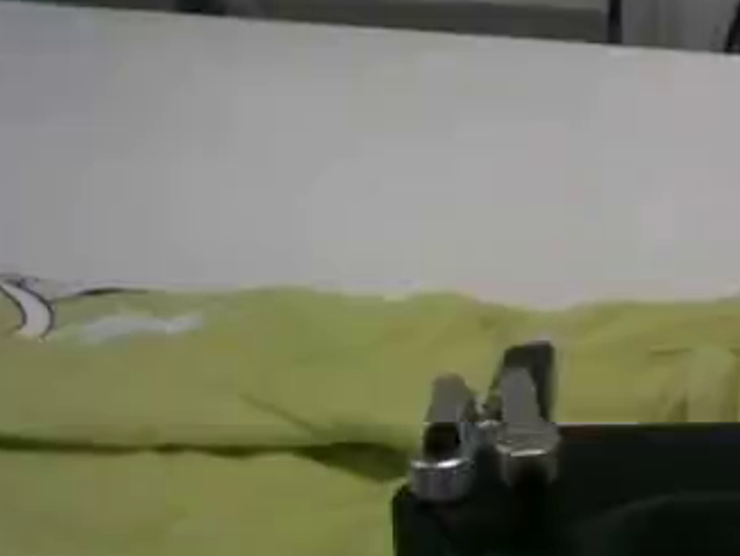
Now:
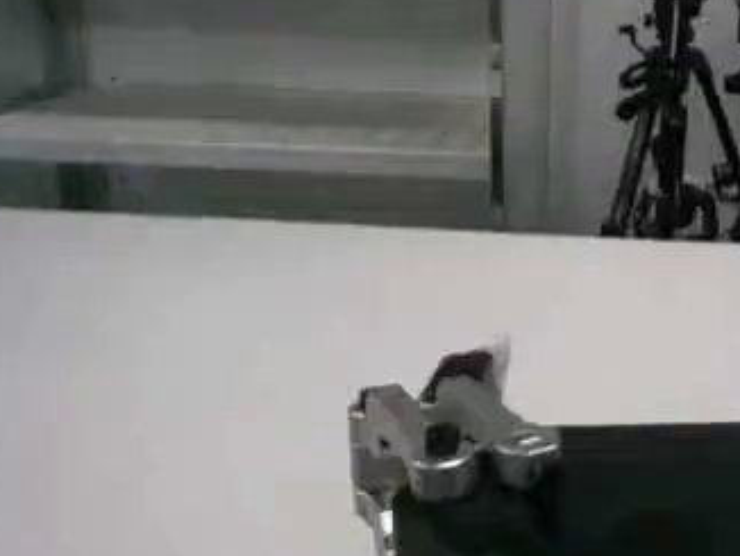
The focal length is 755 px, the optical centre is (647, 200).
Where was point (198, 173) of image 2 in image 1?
[310, 7]
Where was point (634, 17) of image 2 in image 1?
out of view
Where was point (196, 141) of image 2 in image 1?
out of view
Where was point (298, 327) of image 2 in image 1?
[442, 124]
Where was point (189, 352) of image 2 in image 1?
[338, 142]
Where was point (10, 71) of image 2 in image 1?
out of view
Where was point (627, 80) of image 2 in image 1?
out of view
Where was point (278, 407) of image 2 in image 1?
[433, 193]
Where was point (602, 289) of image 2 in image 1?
out of view
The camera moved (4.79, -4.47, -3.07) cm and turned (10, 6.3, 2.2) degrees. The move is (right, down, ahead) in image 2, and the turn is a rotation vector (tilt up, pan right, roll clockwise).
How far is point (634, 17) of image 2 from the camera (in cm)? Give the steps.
Match in image 1: out of view, so can't triangulate
Depth ≈ 158.8 cm
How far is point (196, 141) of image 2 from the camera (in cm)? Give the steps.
Match in image 1: out of view, so can't triangulate
Depth ≈ 114.1 cm
